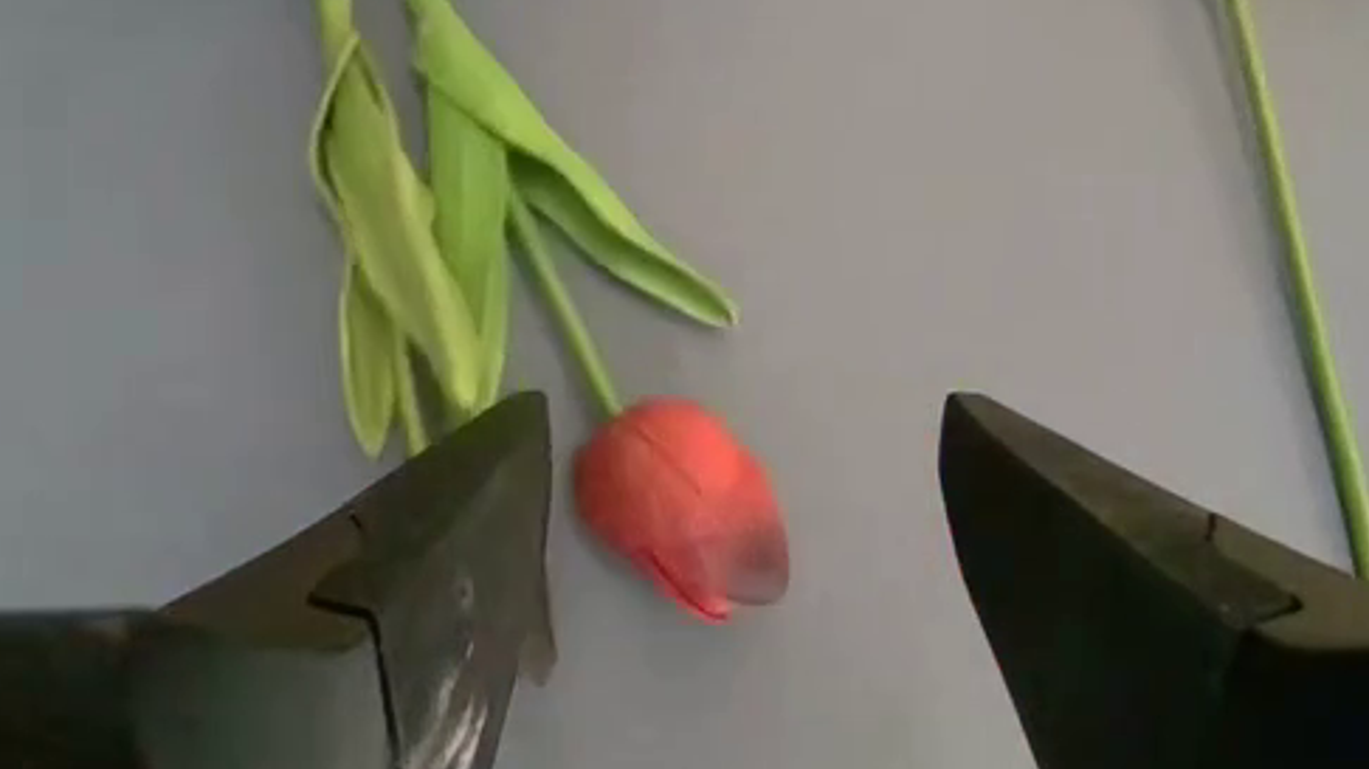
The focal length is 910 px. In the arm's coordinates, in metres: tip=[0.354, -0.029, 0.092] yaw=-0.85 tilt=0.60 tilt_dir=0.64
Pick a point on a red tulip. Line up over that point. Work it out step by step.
Red tulip: pixel (669, 483)
Where the gripper would land: (702, 461)
Gap right in the image ≈ -0.006 m
Gap up in the image ≈ -0.004 m
Image right, in the arm's axes = (cos(yaw), sin(yaw)) = (cos(-0.85), sin(-0.85)) = (0.660, -0.751)
Image up, in the arm's axes = (-sin(yaw), cos(yaw)) = (0.751, 0.660)
Move = gap right × image right + gap up × image up = -0.006 × (0.660, -0.751) + (-0.004) × (0.751, 0.660) = (-0.007, 0.002) m
Target = tip + move = (0.354, -0.029) + (-0.007, 0.002) = (0.347, -0.027) m
Distance to move = √((-0.007)² + 0.002²) = 0.007 m
Lined up before moving (within 0.02 m)? 0.007 < 0.02, so yes
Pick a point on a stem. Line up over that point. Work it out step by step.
Stem: pixel (1308, 314)
Where the gripper would land: (702, 461)
Gap right in the image ≈ 0.149 m
Gap up in the image ≈ 0.036 m
Image right, in the arm's axes = (cos(yaw), sin(yaw)) = (cos(-0.85), sin(-0.85)) = (0.660, -0.751)
Image up, in the arm's axes = (-sin(yaw), cos(yaw)) = (0.751, 0.660)
Move = gap right × image right + gap up × image up = 0.149 × (0.660, -0.751) + 0.036 × (0.751, 0.660) = (0.125, -0.088) m
Target = tip + move = (0.354, -0.029) + (0.125, -0.088) = (0.479, -0.117) m
Distance to move = √(0.125² + (-0.088)²) = 0.153 m
Lined up before moving (within 0.02 m)? 0.153 ≥ 0.02, so no
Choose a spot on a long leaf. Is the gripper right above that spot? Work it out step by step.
Long leaf: pixel (469, 80)
Where the gripper would land: (702, 461)
Gap right in the image ≈ -0.051 m
Gap up in the image ≈ 0.086 m
Image right, in the arm's axes = (cos(yaw), sin(yaw)) = (cos(-0.85), sin(-0.85)) = (0.660, -0.751)
Image up, in the arm's axes = (-sin(yaw), cos(yaw)) = (0.751, 0.660)
Move = gap right × image right + gap up × image up = -0.051 × (0.660, -0.751) + 0.086 × (0.751, 0.660) = (0.031, 0.095) m
Target = tip + move = (0.354, -0.029) + (0.031, 0.095) = (0.385, 0.066) m
Distance to move = √(0.031² + 0.095²) = 0.100 m
Lined up (within 0.02 m)? 0.100 ≥ 0.02, so no
